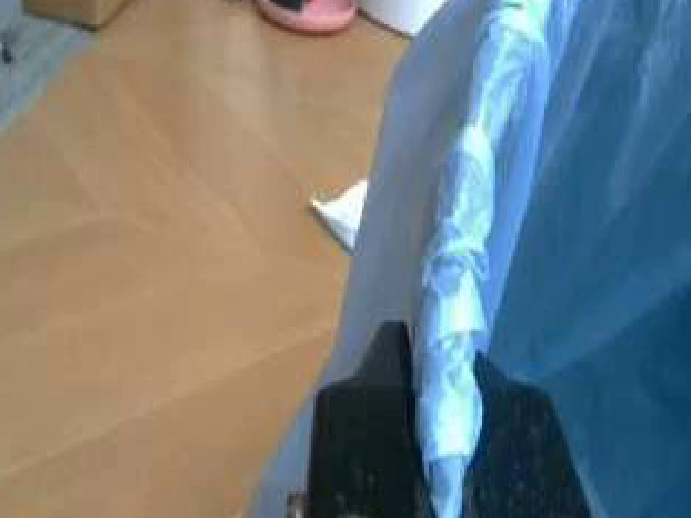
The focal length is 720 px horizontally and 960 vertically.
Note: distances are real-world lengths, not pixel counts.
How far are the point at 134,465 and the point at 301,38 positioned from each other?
0.893 metres

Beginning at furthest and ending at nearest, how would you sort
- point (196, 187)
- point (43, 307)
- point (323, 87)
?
point (323, 87) → point (196, 187) → point (43, 307)

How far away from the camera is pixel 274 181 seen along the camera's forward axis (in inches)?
41.40

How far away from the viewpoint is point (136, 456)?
0.675 metres

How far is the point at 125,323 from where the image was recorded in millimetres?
802

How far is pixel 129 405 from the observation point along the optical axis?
719 millimetres

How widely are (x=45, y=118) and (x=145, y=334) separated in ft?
1.371

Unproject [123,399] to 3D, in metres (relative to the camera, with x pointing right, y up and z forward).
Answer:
(-0.223, -0.107, 0.724)

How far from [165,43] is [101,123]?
0.267 metres

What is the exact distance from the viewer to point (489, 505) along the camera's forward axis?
0.313 feet

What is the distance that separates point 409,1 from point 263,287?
0.782m

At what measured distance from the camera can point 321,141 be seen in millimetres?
1157

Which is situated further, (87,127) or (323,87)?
(323,87)

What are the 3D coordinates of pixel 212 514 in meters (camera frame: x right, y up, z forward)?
(-0.120, -0.174, 0.640)

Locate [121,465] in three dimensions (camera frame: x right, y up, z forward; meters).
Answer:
(-0.208, -0.145, 0.664)

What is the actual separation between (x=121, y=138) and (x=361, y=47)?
1.779 ft

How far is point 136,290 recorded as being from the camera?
2.777ft

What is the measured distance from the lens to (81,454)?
26.32 inches

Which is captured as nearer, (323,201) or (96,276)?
(96,276)

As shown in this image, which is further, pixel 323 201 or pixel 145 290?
pixel 323 201

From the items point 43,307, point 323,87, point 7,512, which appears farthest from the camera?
point 323,87

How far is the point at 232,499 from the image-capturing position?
2.151 feet

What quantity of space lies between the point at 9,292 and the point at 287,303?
0.310 m
